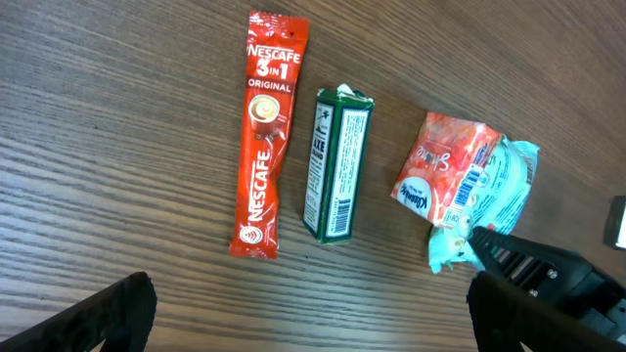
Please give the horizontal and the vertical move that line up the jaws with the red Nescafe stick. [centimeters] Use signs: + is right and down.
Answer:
[-2.8, -1.4]
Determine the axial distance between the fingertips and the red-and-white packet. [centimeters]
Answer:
12.0
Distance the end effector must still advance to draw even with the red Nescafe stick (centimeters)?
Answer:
11.5
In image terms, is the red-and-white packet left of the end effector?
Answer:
no
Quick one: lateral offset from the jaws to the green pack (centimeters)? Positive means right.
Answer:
+1.3
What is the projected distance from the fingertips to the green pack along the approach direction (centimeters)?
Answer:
10.5
